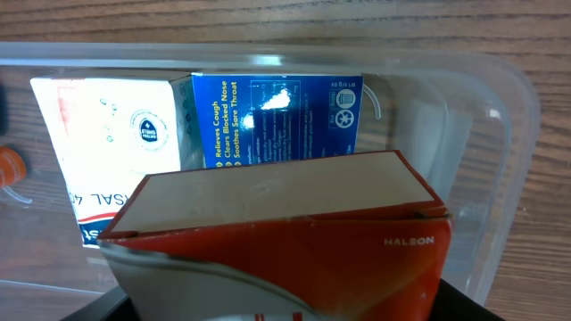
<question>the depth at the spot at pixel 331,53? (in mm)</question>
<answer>163 mm</answer>
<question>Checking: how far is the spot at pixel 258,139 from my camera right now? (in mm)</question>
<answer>143 mm</answer>
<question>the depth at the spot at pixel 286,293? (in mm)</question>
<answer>63 mm</answer>
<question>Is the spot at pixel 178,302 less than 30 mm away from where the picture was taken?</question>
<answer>no</answer>
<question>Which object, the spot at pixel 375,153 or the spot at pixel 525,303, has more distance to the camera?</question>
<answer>the spot at pixel 525,303</answer>
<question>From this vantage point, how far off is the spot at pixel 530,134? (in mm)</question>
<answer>164 mm</answer>
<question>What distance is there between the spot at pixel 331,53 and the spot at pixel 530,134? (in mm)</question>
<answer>123 mm</answer>
